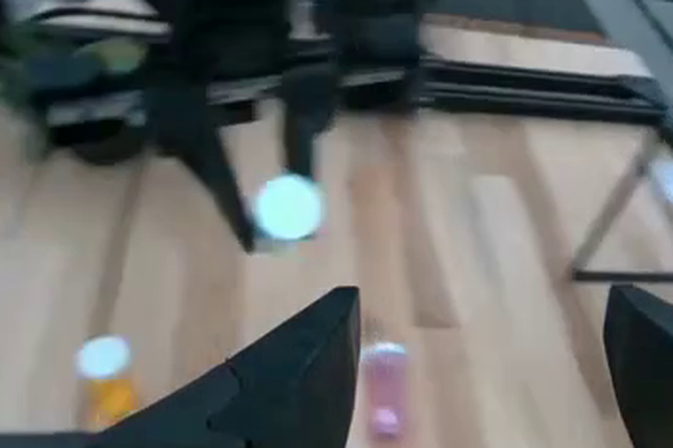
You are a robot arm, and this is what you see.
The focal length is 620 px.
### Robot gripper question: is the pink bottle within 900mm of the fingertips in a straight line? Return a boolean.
true

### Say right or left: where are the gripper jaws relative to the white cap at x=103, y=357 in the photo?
right

